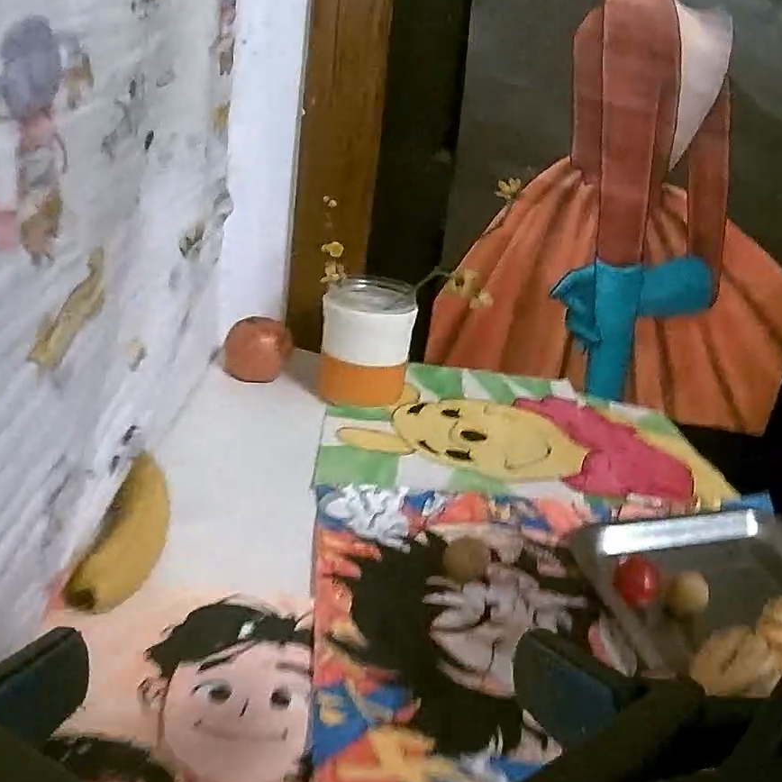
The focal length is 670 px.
If the robot collected items in top-down order as shown in the photo, which of the orange-red fruit near column 259, row 349 or the banana would be collected earlier? Answer: the orange-red fruit
If you sort the tan round fruit near column 689, row 594 and the orange-red fruit near column 259, row 349 by x ascending, which is at index 0, the tan round fruit near column 689, row 594 or the orange-red fruit near column 259, row 349? Answer: the orange-red fruit
Subtracting the camera distance of the small red fruit near column 635, row 578 from that of the orange-red fruit near column 259, row 349, is the result negative or positive? Answer: positive
If the frame were rotated by two half-turns, where would the brown round fruit near column 468, row 560 sit relative to the banana, left or right? Answer: right
Moving the banana and the orange-red fruit near column 259, row 349 only sideways so that one eclipses the other as seen from the camera, which gets eclipsed, the orange-red fruit near column 259, row 349 or the banana? Answer: the orange-red fruit
If the banana and the orange-red fruit near column 259, row 349 were accidentally swapped, on which side of the banana would the orange-red fruit near column 259, row 349 then be, left or right? Answer: left
